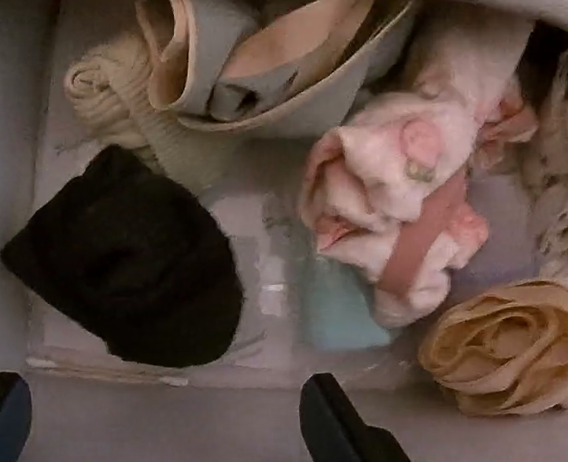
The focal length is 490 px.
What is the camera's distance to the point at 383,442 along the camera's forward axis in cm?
9.1

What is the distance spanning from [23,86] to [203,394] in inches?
5.42

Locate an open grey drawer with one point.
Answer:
(142, 454)

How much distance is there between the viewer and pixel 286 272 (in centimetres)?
19.2

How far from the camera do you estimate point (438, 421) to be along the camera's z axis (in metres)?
0.162

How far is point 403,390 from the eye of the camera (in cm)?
19.6

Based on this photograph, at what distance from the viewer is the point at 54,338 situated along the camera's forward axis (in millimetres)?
181

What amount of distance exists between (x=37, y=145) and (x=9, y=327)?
0.244 ft

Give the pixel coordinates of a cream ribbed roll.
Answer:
(107, 108)

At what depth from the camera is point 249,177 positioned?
0.189 m

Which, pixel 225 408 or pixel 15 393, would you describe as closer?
pixel 15 393

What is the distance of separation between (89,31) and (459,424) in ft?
0.687

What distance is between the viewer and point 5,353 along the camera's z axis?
159mm

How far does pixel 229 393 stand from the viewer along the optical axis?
0.183 meters

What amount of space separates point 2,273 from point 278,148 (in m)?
0.116

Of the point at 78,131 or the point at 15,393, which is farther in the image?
the point at 78,131

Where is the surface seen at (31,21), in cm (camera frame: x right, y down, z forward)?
(-9.2, -8.2, 15.5)

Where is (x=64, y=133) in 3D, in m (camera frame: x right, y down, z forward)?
(-0.086, -0.040, 0.177)

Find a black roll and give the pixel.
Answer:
(131, 262)
